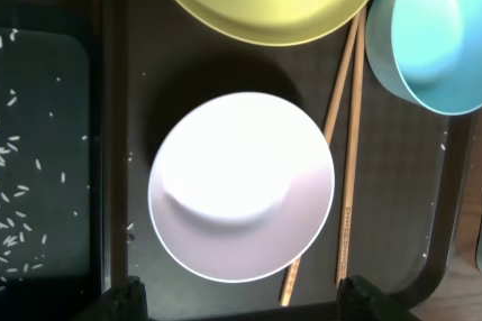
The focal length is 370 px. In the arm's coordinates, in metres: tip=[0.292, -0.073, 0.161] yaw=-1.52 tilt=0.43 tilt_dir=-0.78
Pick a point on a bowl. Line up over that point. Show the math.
Bowl: at (241, 189)
Spot straight below the gripper: (163, 178)
Error right in the picture ≈ 0.057 m
Error up in the picture ≈ -0.014 m
Picture right, in the arm's axes = (cos(yaw), sin(yaw)) = (cos(-1.52), sin(-1.52)) = (0.051, -0.999)
Picture up, in the arm's axes = (-sin(yaw), cos(yaw)) = (0.999, 0.051)
Move = error right × picture right + error up × picture up = 0.057 × (0.051, -0.999) + (-0.014) × (0.999, 0.051) = (-0.011, -0.058) m
New position = tip + move = (0.292, -0.073) + (-0.011, -0.058) = (0.281, -0.131) m
Distance to move = √((-0.011)² + (-0.058)²) = 0.059 m
Lined up to begin with (within 0.02 m)? 0.059 ≥ 0.02, so no
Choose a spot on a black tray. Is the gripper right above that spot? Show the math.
Black tray: at (190, 65)
Spot straight below the gripper: (163, 178)
Error right in the picture ≈ 0.021 m
Error up in the picture ≈ 0.073 m
Picture right, in the arm's axes = (cos(yaw), sin(yaw)) = (cos(-1.52), sin(-1.52)) = (0.051, -0.999)
Picture up, in the arm's axes = (-sin(yaw), cos(yaw)) = (0.999, 0.051)
Move = error right × picture right + error up × picture up = 0.021 × (0.051, -0.999) + 0.073 × (0.999, 0.051) = (0.074, -0.017) m
New position = tip + move = (0.292, -0.073) + (0.074, -0.017) = (0.366, -0.090) m
Distance to move = √(0.074² + (-0.017)²) = 0.076 m
Lined up (within 0.02 m)? 0.076 ≥ 0.02, so no
